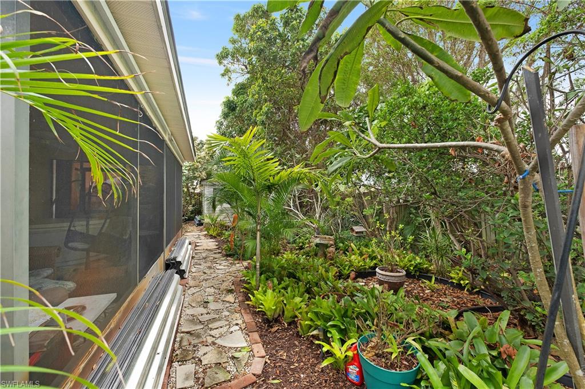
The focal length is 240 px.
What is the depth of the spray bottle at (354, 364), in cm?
182.0
